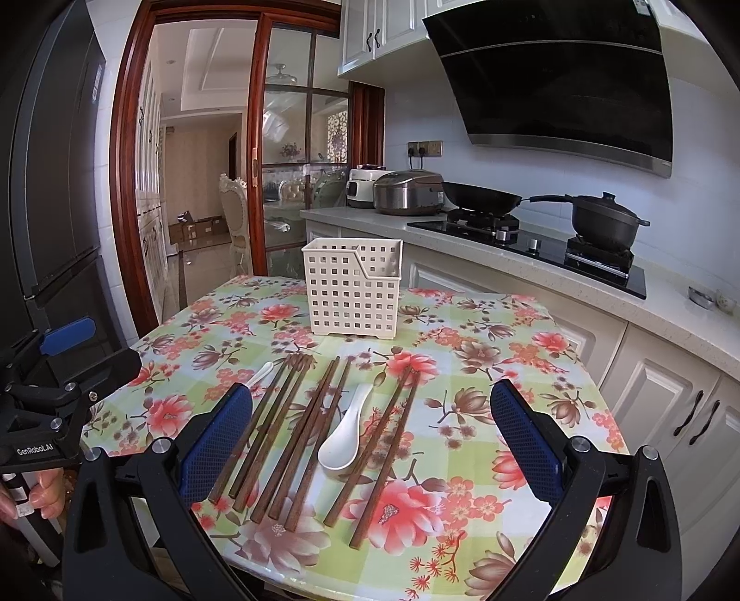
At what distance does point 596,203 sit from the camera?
1.869 feet

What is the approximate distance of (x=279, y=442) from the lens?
272 millimetres

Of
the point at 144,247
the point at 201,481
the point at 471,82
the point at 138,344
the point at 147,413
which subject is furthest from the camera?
the point at 144,247

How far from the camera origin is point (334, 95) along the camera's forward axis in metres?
1.47

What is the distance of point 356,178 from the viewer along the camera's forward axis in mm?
1469

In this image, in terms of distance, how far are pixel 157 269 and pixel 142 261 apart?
1173 mm

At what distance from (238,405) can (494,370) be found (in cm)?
38.1

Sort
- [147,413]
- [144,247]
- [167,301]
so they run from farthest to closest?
[167,301] → [144,247] → [147,413]

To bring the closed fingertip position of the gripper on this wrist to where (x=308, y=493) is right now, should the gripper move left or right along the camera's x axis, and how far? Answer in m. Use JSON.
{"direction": "left", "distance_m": 0.060}

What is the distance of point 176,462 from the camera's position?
5.9 centimetres

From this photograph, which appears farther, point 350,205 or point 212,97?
point 212,97

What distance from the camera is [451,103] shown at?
1.19 m

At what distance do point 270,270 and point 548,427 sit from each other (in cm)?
175.5

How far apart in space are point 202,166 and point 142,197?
13.394 feet

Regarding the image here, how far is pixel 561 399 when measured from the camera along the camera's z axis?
0.32 metres

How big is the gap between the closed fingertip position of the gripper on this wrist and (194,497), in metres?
0.09

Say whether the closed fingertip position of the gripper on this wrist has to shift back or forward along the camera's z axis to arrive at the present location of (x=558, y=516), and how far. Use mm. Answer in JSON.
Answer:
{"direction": "back", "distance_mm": 89}

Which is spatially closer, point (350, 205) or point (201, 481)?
point (201, 481)

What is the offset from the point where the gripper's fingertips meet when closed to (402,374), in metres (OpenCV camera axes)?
(0.040, 0.059, 0.259)

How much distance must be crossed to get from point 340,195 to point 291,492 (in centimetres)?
186.5

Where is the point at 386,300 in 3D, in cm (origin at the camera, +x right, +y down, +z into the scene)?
(2.2, -0.7, 43.8)

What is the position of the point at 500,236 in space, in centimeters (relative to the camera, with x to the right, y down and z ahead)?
(36.9, -19.7, 74.8)

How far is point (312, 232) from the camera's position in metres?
1.48

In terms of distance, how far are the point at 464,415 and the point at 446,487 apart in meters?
0.10

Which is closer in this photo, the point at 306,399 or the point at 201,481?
the point at 201,481

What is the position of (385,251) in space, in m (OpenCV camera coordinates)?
(0.022, -0.092, 0.482)

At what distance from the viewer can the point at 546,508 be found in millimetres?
182
